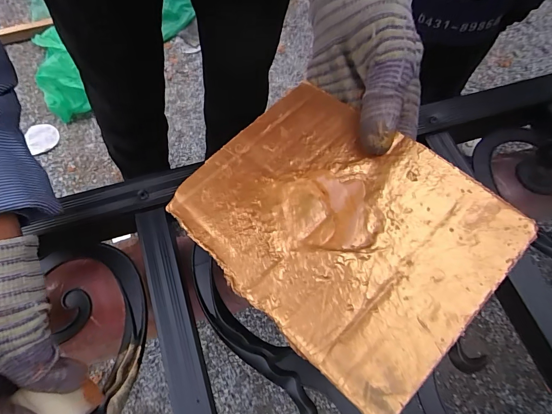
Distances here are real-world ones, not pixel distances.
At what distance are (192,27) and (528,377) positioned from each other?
144.9cm

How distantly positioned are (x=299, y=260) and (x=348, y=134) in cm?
9.3

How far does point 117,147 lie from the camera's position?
2.073 ft

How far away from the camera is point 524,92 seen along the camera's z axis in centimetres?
36.4

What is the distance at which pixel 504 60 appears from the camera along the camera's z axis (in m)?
1.311

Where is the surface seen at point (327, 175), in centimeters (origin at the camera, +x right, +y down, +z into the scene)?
(3.2, -2.0, 20.9)

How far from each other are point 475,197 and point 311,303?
114mm

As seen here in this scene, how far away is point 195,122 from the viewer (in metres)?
1.062

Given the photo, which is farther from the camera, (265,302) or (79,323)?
(79,323)

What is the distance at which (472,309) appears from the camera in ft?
0.568

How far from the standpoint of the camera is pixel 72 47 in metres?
0.465

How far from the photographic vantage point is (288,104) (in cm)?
23.8

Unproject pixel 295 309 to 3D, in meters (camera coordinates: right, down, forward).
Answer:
(0.010, 0.055, 0.177)

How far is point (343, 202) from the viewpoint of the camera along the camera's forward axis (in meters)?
0.201

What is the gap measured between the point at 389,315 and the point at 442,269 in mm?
40

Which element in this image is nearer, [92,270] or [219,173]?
[219,173]

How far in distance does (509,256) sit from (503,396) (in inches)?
35.17

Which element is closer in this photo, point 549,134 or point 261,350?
point 261,350

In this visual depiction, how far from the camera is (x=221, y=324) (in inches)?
9.96

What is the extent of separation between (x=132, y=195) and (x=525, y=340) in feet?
1.118

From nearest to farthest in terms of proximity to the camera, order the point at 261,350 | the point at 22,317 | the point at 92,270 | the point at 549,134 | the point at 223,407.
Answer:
the point at 22,317, the point at 261,350, the point at 92,270, the point at 549,134, the point at 223,407

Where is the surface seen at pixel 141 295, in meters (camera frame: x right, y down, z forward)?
(-0.107, 0.070, 0.256)

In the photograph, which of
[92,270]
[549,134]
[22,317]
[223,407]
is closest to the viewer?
[22,317]
